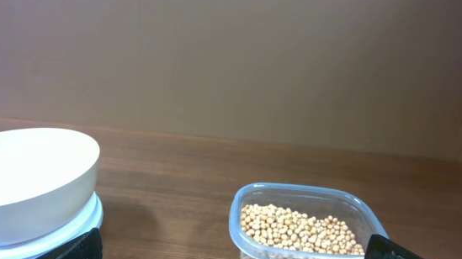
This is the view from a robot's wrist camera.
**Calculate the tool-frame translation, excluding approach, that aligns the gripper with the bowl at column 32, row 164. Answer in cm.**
left: 26.9 cm; down: 9.8 cm

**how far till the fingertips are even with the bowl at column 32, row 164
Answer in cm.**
24.2 cm

